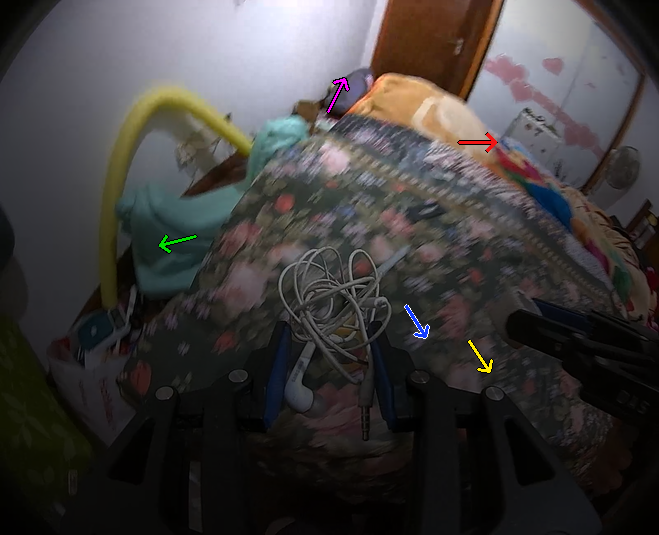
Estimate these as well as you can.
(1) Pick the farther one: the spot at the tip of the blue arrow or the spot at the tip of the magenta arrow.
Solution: spot at the tip of the magenta arrow
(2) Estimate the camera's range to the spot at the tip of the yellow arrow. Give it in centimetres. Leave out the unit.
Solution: 23.4
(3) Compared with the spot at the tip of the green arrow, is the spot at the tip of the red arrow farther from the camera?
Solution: yes
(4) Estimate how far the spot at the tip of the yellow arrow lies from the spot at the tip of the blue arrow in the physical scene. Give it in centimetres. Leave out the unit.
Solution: 11.1
